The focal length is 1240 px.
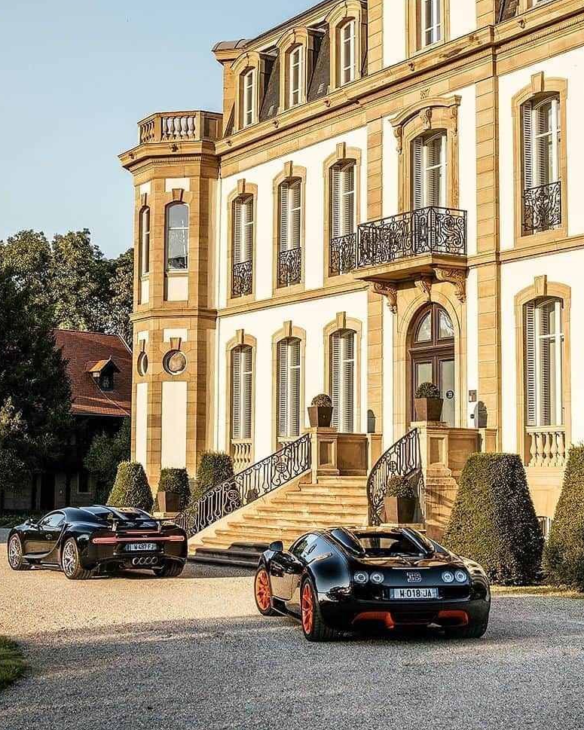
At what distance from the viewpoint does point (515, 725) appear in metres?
8.18

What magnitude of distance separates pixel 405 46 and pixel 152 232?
368 inches

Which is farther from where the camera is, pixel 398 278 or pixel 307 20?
pixel 307 20

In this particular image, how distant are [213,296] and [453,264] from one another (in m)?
9.96

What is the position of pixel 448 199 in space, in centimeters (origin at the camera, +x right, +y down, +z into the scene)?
(319, -338, 2530)

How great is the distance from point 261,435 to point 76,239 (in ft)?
107

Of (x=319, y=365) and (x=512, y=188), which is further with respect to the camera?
(x=319, y=365)

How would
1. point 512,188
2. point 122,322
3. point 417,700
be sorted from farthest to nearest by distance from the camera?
point 122,322, point 512,188, point 417,700

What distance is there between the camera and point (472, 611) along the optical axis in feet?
40.6

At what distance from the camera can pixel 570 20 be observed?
22671 mm

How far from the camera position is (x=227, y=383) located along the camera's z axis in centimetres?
3229

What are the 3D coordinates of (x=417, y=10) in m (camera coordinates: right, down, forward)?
(2.69, -7.62, 26.55)

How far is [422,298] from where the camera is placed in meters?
25.6

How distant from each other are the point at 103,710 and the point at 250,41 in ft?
89.3

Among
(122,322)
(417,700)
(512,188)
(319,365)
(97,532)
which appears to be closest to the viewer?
(417,700)

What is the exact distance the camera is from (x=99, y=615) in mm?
14432

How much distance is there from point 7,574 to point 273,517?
6.29 metres

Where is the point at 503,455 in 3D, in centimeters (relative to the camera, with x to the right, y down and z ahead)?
(328, 140, 1946)

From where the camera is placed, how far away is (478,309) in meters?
24.4

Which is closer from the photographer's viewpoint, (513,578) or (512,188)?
(513,578)

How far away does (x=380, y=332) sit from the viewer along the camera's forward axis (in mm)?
26970

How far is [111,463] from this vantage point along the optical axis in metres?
43.7

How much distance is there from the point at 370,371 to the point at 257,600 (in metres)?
13.0
